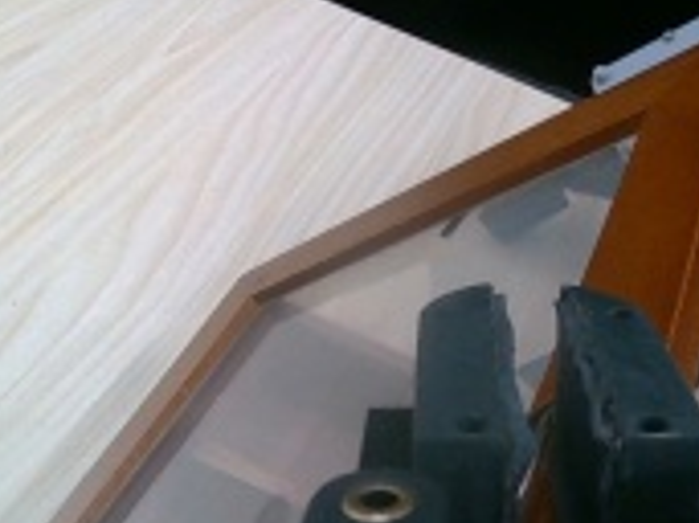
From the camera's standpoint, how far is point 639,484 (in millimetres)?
74

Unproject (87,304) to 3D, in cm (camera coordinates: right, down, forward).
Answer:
(-10.5, 1.8, 37.2)

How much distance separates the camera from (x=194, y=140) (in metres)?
0.452

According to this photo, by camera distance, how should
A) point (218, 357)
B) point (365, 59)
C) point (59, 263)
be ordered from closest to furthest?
point (218, 357) → point (59, 263) → point (365, 59)

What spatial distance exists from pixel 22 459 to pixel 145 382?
5.2 centimetres

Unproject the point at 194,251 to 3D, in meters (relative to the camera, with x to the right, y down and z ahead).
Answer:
(-0.067, -0.004, 0.402)

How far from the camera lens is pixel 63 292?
374 mm

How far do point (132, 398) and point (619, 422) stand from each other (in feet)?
0.951

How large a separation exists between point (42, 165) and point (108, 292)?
83 mm

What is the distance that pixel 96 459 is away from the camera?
1.065 ft

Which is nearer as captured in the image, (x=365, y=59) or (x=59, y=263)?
(x=59, y=263)

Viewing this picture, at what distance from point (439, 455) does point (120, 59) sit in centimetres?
44.8

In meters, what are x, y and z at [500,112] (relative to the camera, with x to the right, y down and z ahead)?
(0.088, -0.086, 0.512)

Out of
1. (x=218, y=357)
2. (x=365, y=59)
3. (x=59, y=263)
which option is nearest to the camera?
(x=218, y=357)

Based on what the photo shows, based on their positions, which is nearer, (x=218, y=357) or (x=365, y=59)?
(x=218, y=357)

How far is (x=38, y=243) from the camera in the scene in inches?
15.38

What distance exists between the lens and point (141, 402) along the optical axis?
13.53 inches

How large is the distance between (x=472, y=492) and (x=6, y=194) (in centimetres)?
37.0

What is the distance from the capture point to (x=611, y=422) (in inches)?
3.06

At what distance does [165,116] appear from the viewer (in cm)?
46.1

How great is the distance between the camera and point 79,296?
1.229 feet

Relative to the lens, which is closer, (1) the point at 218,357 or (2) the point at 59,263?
(1) the point at 218,357
